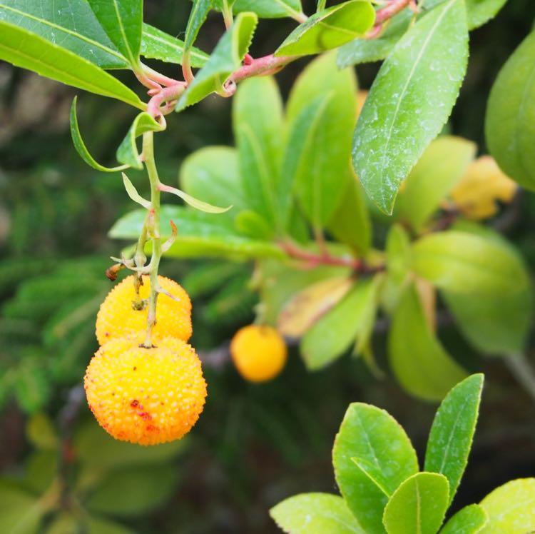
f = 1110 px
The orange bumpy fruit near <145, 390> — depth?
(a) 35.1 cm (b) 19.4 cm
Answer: (b) 19.4 cm
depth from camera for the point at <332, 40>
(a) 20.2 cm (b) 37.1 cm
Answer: (a) 20.2 cm
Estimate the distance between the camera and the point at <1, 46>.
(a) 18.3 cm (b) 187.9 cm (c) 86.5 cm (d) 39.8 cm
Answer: (a) 18.3 cm
